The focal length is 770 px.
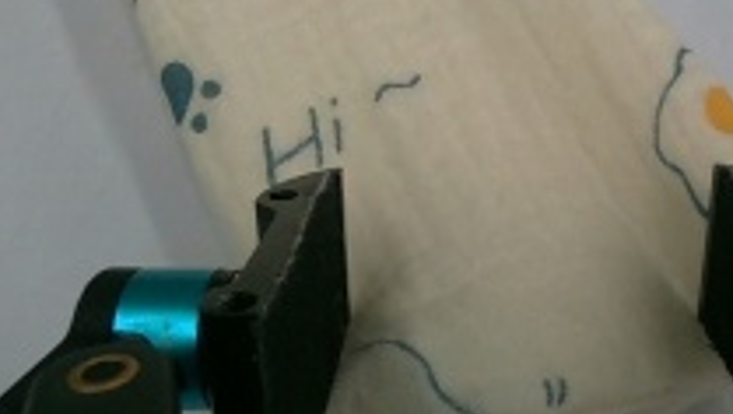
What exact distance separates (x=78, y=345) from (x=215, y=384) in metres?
0.016

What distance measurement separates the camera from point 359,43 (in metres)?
0.133

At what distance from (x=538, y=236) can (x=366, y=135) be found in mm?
33

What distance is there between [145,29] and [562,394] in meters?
0.106

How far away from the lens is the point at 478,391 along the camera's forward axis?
92mm

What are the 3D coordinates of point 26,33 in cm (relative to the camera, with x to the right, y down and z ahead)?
(-6.8, -3.5, 16.1)

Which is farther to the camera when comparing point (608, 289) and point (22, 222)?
point (22, 222)

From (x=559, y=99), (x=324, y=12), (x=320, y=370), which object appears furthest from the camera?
(x=324, y=12)

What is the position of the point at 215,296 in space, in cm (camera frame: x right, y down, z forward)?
(-1.4, 0.8, 7.3)

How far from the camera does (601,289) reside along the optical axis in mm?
96

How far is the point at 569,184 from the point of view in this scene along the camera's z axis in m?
0.105

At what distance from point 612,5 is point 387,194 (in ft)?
0.164

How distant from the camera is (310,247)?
84 mm

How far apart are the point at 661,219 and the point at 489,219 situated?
0.076 ft

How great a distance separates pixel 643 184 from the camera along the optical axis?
0.102m

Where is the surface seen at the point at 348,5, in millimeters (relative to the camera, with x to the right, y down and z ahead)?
(-3, -37, 140)

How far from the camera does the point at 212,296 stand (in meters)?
0.073

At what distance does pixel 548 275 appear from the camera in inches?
3.83

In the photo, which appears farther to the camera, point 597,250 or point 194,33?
point 194,33

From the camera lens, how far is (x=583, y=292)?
0.314 feet

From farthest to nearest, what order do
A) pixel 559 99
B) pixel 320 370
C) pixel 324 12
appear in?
1. pixel 324 12
2. pixel 559 99
3. pixel 320 370

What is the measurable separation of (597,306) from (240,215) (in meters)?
0.053

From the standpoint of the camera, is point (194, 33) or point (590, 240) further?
point (194, 33)
